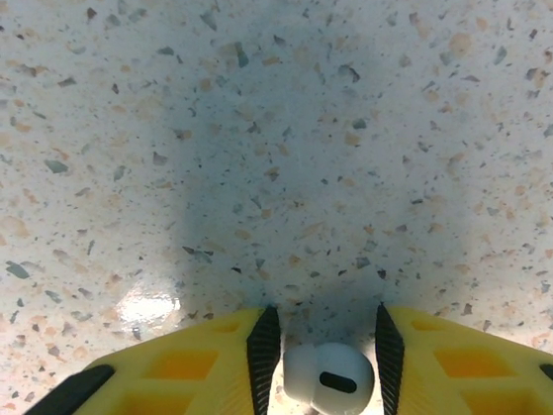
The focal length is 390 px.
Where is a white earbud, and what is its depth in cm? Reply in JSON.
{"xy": [328, 375], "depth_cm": 8.5}
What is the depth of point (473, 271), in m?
0.092
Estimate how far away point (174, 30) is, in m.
0.074
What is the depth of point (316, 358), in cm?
8.7
